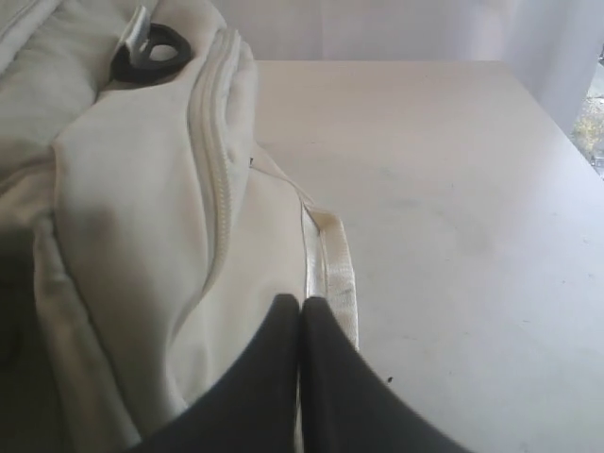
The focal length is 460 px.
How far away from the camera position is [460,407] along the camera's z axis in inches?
10.10

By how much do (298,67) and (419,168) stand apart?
29.7 cm

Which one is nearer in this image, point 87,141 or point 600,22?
point 87,141

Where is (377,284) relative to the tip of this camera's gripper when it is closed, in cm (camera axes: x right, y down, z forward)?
(5.5, 2.3, 20.9)

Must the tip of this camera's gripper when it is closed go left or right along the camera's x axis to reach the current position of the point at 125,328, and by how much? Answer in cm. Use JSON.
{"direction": "left", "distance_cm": 4.4}

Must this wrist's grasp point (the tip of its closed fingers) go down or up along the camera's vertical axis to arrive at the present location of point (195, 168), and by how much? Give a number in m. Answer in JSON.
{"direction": "up", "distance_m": 0.044}

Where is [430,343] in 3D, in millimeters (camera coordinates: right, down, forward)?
(80, 85, 289)

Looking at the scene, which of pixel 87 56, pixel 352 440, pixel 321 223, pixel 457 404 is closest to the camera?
pixel 352 440

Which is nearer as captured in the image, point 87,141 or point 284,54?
point 87,141

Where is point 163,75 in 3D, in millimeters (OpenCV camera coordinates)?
(-56, -53, 191)

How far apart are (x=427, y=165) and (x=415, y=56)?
34.2cm

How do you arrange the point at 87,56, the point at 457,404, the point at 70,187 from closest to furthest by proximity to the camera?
the point at 70,187 → the point at 87,56 → the point at 457,404

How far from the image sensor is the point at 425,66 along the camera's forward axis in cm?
66.9

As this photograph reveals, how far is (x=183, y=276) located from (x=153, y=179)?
0.03 m

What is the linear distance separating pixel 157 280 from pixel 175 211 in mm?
20

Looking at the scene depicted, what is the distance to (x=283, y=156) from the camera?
1.549 ft

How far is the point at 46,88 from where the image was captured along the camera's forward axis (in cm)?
15.8

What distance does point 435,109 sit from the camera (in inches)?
21.95

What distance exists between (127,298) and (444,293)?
25.1 centimetres

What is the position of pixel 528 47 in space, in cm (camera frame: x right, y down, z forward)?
(34.6, -24.3, 71.6)

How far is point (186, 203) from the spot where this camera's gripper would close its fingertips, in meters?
0.05

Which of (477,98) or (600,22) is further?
(600,22)

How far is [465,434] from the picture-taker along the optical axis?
0.803 feet

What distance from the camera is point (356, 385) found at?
0.08 m

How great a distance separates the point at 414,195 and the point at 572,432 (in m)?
0.22

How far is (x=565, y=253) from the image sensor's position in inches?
13.88

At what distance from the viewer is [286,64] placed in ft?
2.23
